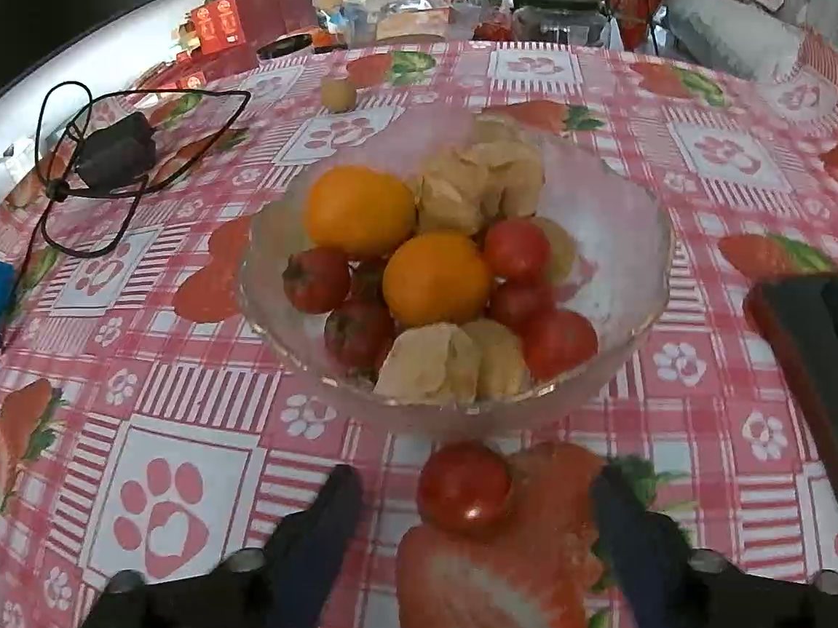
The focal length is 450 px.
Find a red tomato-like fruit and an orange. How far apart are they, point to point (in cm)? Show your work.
Red tomato-like fruit: pixel (464, 480), depth ≈ 11.0 cm
Orange: pixel (436, 276), depth ≈ 12.7 cm
Difference across the image ≈ 5.5 cm
Depth difference = 12.7 - 11.0 = 1.7 cm
Total distance = √(difference across the image² + depth difference²) = √(5.5² + 1.7²) = 5.8 cm
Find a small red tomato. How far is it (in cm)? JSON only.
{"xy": [315, 276], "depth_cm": 12.5}
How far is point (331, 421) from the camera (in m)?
0.140
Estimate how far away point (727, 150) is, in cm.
24.1
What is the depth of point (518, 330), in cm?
12.9
